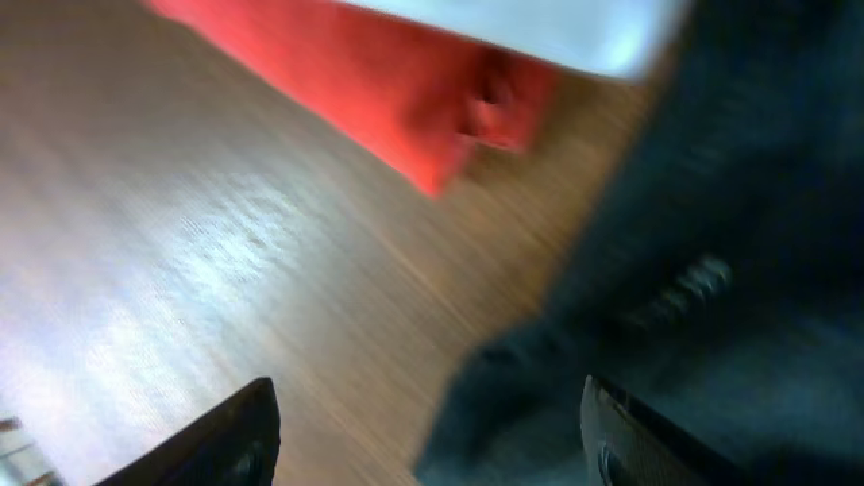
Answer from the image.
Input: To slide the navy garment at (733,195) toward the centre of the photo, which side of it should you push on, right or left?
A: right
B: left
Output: A
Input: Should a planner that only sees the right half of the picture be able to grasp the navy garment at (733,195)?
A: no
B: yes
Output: B
